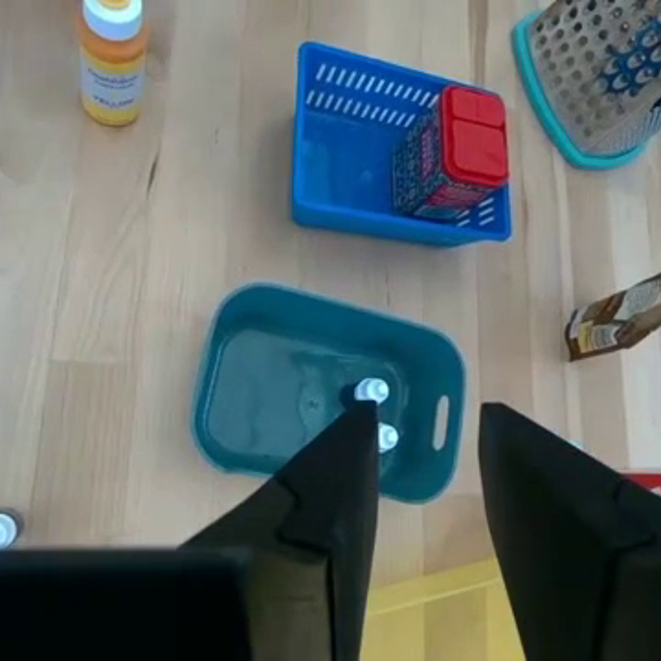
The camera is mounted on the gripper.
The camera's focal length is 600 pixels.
Operator: right shift needed to reach the grey-blue tray seen at (x=245, y=397)? (Y/N)
Robot: N.
Operator: What is the remaining forward travel for the fingers to reach the grey-blue tray seen at (x=245, y=397)? Use a full sentence.
Robot: The gripper's remaining advance to be level with the grey-blue tray seen at (x=245, y=397) is 9.2 inches.
